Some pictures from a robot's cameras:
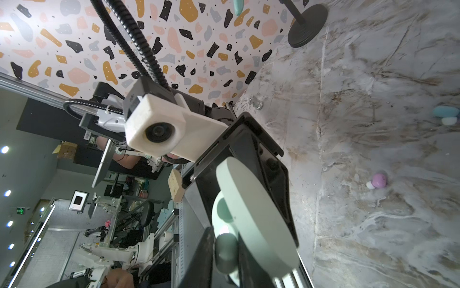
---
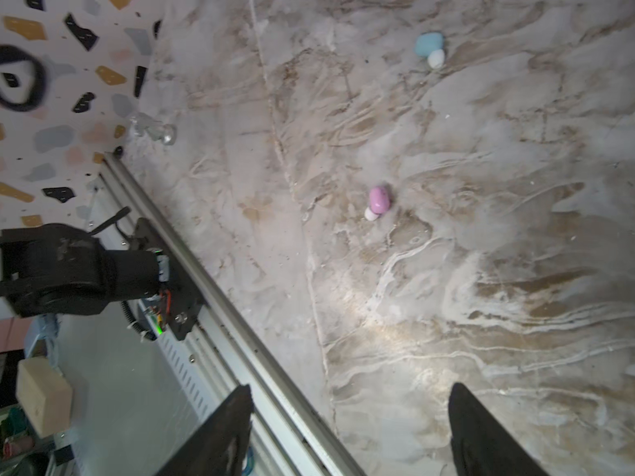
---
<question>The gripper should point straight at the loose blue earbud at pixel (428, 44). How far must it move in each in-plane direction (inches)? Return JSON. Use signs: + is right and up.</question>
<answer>{"right_in": 2.5, "up_in": 4.7}</answer>
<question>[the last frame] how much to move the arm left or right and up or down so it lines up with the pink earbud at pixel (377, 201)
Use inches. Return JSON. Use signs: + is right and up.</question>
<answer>{"right_in": 1.0, "up_in": 0.6}</answer>
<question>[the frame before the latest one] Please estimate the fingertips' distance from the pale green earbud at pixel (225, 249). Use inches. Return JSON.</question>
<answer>{"estimate_in": 0.4}</answer>
